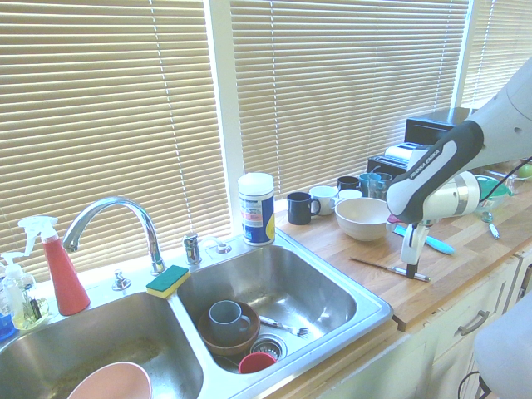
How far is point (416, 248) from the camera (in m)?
0.728
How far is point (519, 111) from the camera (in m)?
0.437
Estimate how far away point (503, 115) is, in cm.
45.8
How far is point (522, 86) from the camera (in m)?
0.425
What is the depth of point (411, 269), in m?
0.828
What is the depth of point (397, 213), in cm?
64.9
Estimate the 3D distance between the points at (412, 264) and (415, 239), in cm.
12.1
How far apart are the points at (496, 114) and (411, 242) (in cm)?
33.5
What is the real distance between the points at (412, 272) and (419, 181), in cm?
33.6
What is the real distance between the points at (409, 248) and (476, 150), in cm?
30.9
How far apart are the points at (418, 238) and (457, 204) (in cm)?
12.3
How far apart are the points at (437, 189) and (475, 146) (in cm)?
10.8
